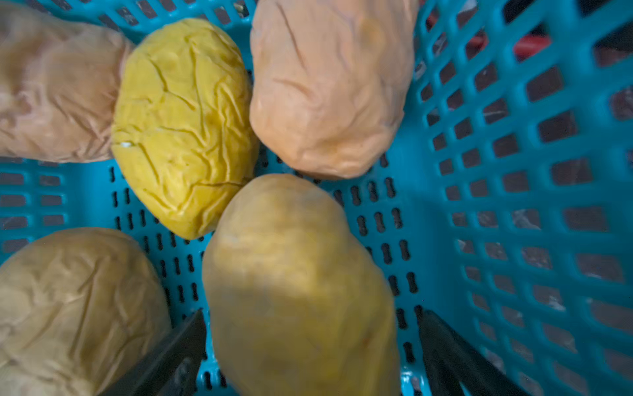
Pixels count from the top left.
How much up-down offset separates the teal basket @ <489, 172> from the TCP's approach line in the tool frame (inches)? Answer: Around 2.4 inches up, I think.
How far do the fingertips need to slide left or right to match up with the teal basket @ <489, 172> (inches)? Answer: 2.3 inches right or so.
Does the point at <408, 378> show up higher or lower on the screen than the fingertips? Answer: In the image, the point at <408, 378> appears lower than the fingertips.
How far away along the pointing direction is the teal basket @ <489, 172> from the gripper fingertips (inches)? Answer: 0.3 inches forward.
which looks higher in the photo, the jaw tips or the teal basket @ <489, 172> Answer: In the photo, the teal basket @ <489, 172> appears higher than the jaw tips.
